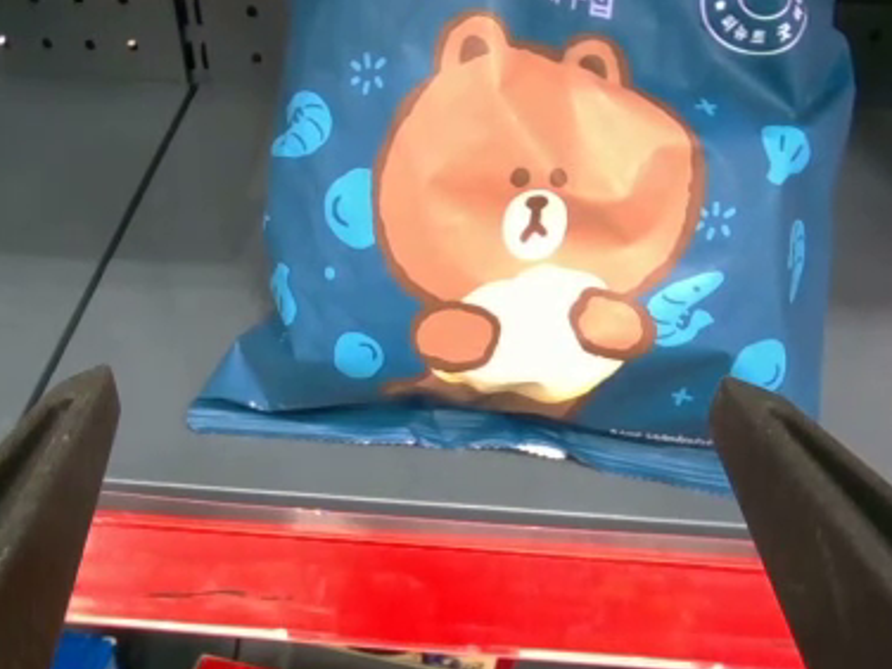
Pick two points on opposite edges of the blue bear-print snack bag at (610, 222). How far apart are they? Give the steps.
Actual size ≈ 14.4 cm
Edges: (272, 183), (828, 248)
Size in pixels = √((828 − 272)² + (248 − 183)²) = 560 px
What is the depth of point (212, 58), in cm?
37.9
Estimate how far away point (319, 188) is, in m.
0.187
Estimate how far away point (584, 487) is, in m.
0.217
